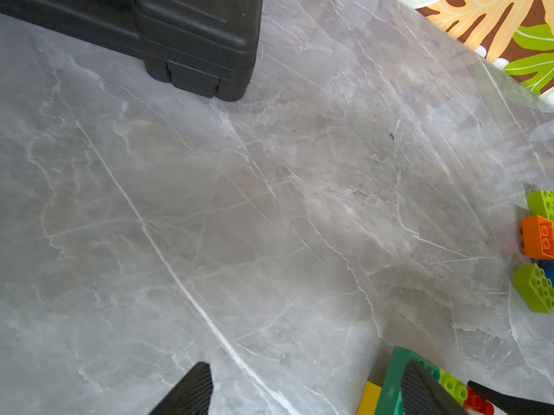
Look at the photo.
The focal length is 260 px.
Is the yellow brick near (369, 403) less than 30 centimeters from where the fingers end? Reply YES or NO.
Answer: YES
